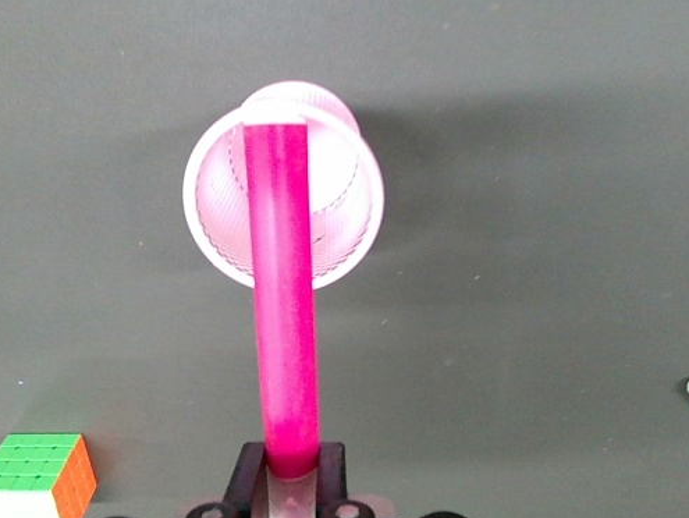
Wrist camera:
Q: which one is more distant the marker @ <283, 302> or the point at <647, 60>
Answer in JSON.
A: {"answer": "point at <647, 60>"}
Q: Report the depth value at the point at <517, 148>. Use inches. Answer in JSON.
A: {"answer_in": 13.1}
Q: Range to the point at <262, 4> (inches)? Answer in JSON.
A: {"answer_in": 11.7}
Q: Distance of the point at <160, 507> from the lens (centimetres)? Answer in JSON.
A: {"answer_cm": 44.7}
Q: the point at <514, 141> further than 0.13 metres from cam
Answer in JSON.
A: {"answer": true}
